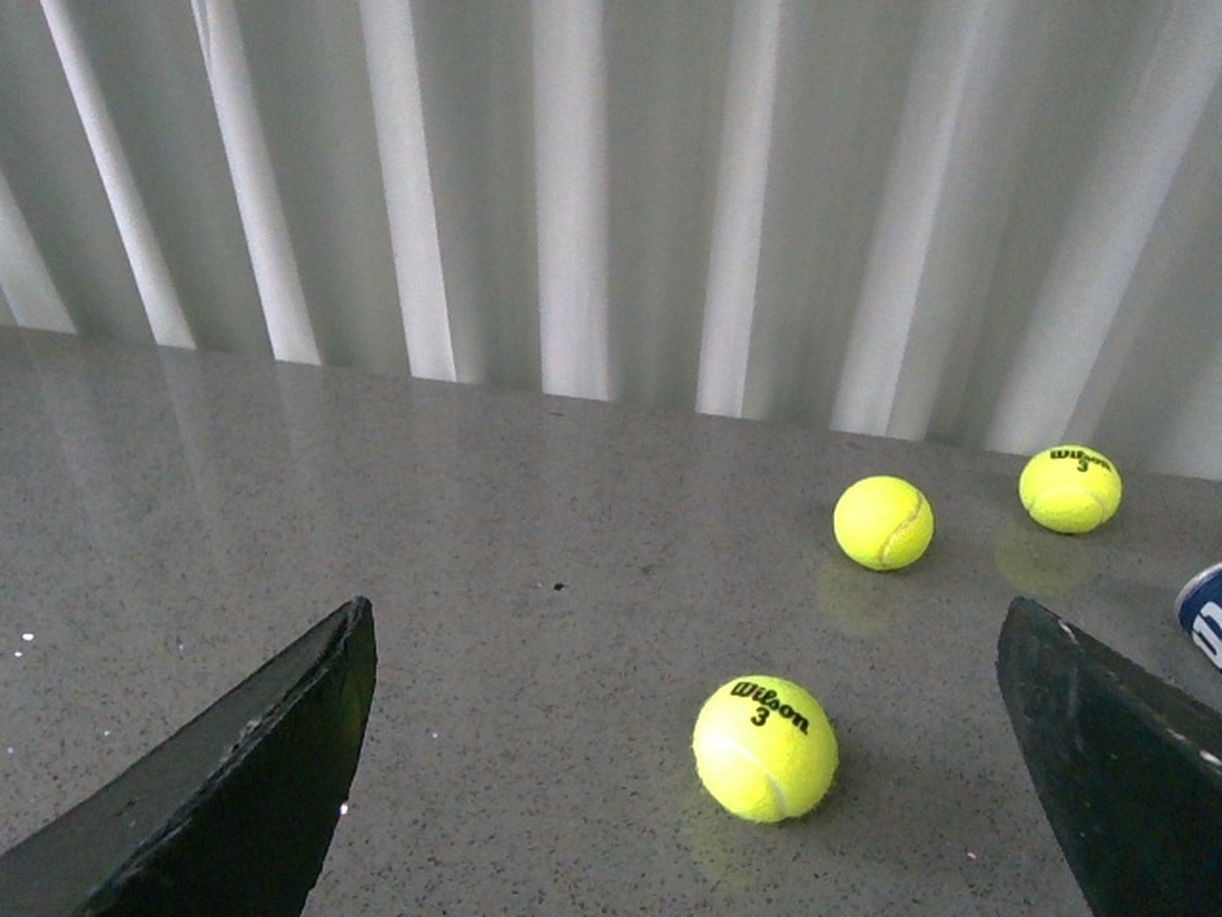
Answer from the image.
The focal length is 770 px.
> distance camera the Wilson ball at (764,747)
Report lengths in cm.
35.1 cm
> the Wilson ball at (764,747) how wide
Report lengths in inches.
2.8 in
